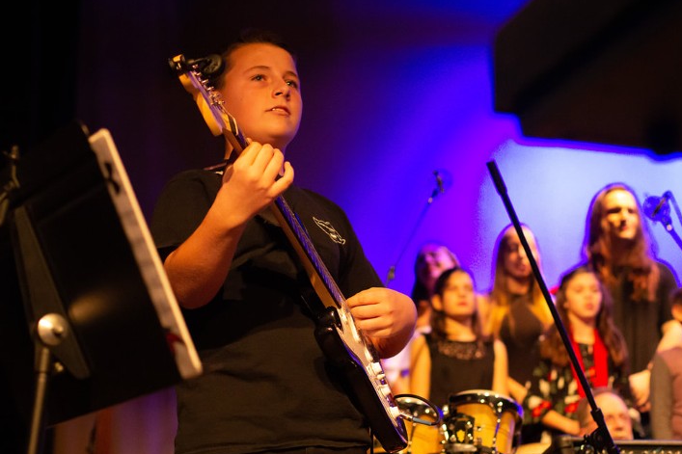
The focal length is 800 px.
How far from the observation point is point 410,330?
1.99 metres

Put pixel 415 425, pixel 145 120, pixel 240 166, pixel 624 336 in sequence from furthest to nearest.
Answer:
pixel 624 336 → pixel 145 120 → pixel 415 425 → pixel 240 166

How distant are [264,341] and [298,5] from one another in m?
3.78

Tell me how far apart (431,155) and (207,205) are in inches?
151

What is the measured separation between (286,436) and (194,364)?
476 mm

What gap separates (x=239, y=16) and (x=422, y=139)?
4.87 feet

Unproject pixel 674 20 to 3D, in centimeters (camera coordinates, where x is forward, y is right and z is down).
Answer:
(491, 205, -127)

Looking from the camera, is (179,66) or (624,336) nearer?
(179,66)

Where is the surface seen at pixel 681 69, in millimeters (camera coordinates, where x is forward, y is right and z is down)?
(5260, 2245, -1037)

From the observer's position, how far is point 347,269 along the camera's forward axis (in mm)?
2112

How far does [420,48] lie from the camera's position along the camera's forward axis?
554cm

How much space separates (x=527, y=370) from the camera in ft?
15.5

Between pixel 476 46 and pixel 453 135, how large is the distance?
0.69 metres

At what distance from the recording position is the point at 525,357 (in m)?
4.80

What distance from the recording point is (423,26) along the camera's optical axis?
5.52 m

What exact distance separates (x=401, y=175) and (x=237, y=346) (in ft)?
12.6

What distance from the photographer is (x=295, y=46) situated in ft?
16.8

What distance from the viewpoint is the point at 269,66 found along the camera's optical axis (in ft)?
6.94

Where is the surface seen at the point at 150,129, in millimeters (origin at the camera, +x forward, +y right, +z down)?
(4226, -994, -510)

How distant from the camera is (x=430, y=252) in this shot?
17.6ft

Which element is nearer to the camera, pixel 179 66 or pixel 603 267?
pixel 179 66

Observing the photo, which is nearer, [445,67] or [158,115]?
[158,115]

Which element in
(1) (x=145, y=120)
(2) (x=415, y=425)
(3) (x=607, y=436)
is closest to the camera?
(3) (x=607, y=436)
